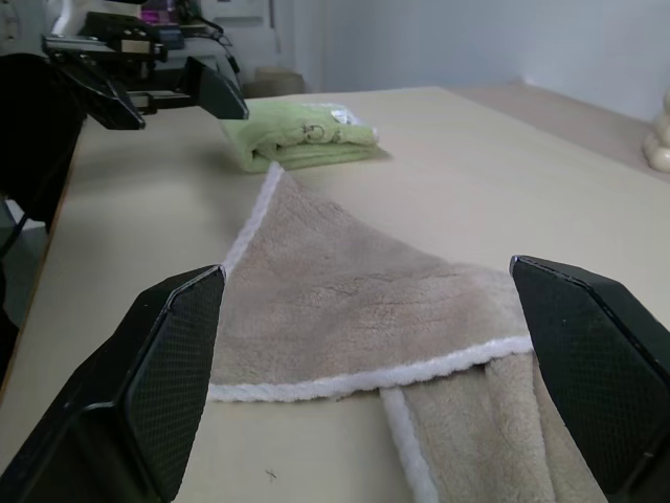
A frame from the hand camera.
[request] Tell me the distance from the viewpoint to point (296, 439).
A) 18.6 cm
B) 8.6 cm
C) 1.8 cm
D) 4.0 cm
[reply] A
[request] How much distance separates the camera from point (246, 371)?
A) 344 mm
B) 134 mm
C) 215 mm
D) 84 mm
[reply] C
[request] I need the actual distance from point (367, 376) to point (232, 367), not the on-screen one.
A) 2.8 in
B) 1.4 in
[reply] A
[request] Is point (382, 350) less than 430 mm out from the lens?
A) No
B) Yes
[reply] B
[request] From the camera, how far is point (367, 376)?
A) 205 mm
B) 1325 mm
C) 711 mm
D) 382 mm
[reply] A
